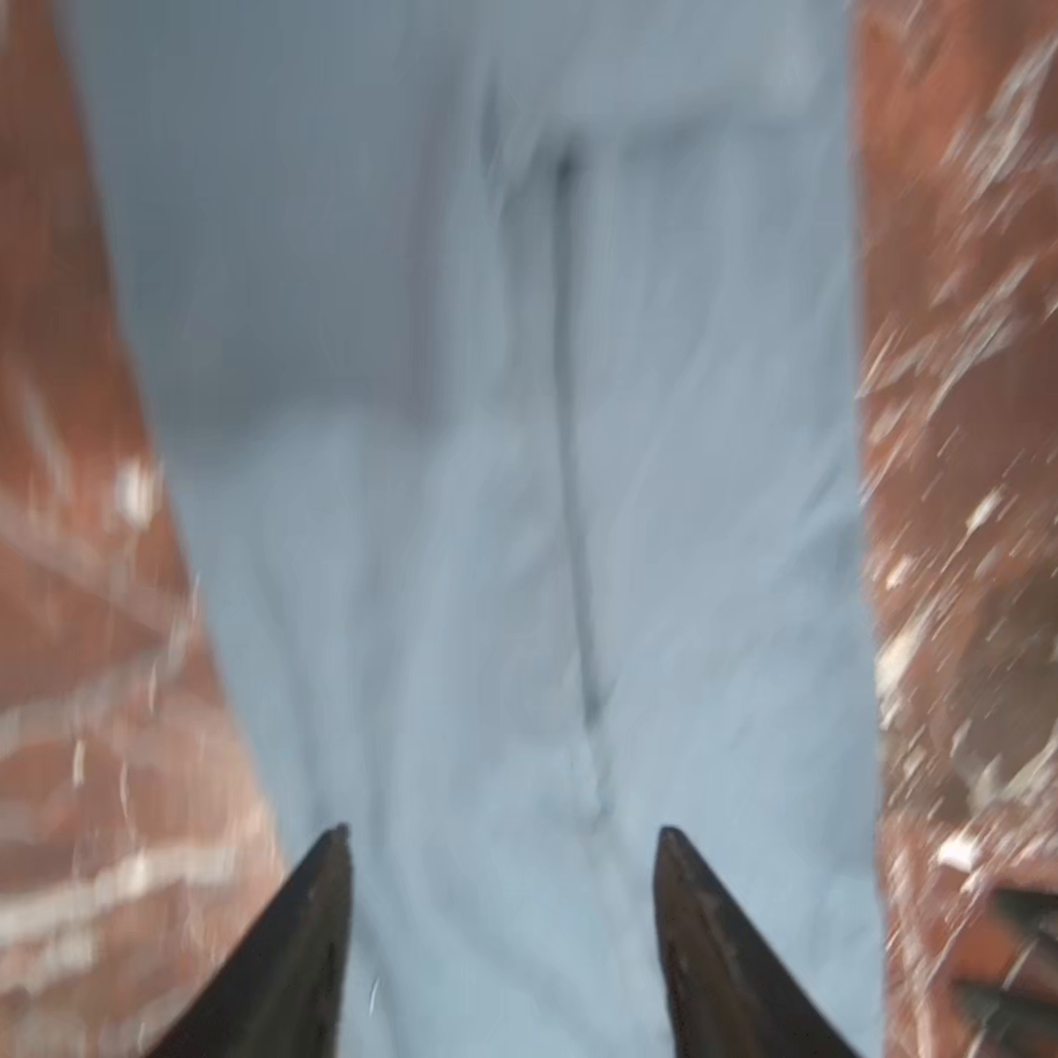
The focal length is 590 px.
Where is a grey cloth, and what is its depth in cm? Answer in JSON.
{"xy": [483, 233], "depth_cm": 18.7}
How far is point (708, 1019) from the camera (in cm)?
7.1
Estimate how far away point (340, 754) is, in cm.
19.9
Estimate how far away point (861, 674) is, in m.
0.257
